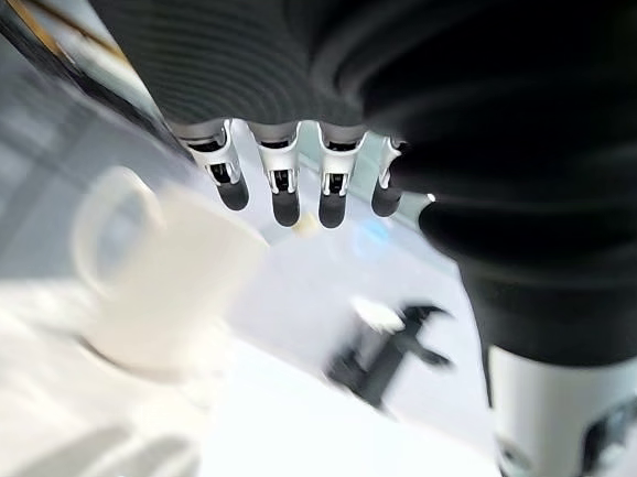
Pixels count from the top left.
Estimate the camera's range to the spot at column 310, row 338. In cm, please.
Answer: 56.2 cm
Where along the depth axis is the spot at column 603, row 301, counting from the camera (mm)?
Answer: 60 mm
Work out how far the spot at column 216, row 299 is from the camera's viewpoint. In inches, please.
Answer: 9.9 in
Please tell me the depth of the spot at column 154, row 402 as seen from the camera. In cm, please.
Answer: 18.7 cm
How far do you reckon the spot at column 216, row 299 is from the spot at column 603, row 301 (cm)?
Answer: 23.1 cm
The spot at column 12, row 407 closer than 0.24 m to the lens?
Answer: Yes
